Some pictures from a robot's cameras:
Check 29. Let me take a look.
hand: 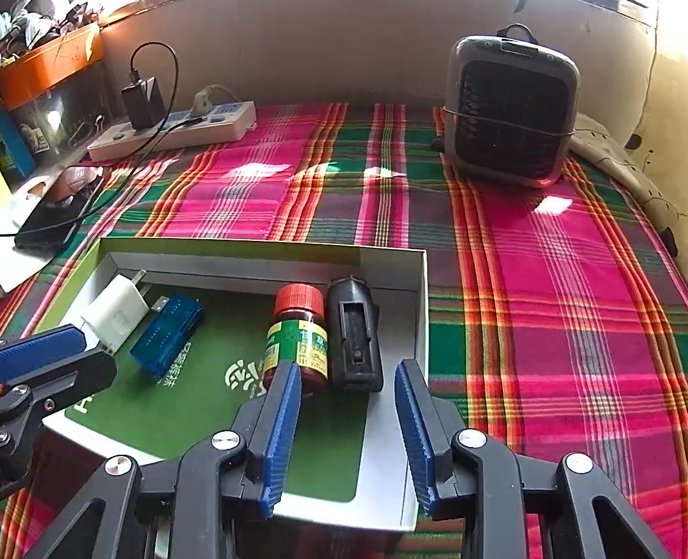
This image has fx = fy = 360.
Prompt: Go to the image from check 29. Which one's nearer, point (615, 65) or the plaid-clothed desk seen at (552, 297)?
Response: plaid-clothed desk seen at (552, 297)

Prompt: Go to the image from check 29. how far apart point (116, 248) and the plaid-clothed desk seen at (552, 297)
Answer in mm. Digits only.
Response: 323

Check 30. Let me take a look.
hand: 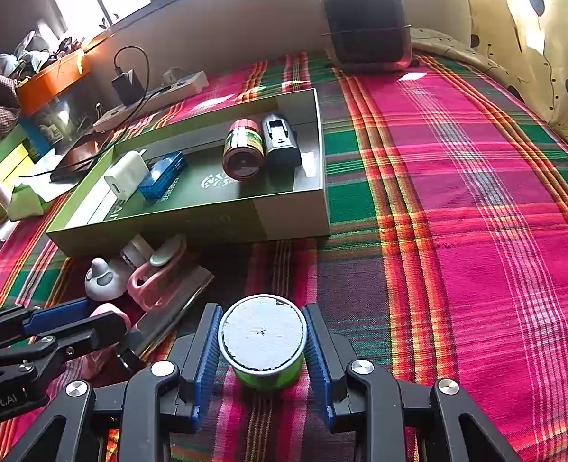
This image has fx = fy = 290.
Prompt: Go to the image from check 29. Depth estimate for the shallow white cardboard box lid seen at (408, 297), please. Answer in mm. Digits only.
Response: 223

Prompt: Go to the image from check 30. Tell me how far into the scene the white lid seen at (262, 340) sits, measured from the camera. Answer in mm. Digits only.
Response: 104

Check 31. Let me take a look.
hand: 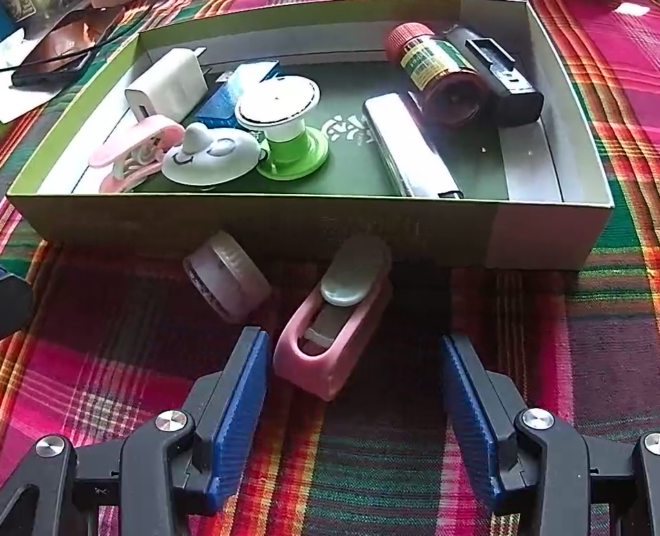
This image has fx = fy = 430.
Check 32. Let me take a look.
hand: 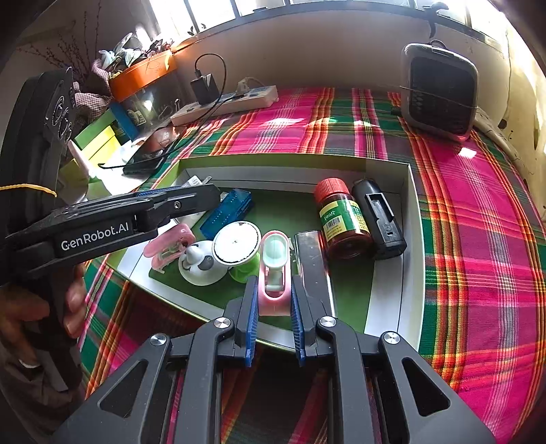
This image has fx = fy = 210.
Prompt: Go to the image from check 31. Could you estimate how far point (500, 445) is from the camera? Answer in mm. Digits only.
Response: 73

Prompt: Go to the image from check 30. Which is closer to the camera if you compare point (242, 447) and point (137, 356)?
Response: point (242, 447)

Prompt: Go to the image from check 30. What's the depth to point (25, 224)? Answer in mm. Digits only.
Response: 332

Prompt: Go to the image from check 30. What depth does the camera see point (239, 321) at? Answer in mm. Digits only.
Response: 110

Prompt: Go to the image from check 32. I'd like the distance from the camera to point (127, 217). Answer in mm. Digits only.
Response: 74

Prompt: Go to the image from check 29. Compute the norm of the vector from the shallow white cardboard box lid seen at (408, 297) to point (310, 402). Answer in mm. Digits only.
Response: 89

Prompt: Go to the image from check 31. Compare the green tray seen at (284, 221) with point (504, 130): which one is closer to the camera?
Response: green tray seen at (284, 221)

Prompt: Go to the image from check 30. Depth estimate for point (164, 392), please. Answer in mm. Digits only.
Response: 69

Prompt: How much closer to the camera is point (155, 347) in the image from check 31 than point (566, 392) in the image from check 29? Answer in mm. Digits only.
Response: 28

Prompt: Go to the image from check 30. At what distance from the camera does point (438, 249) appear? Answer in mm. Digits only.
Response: 146

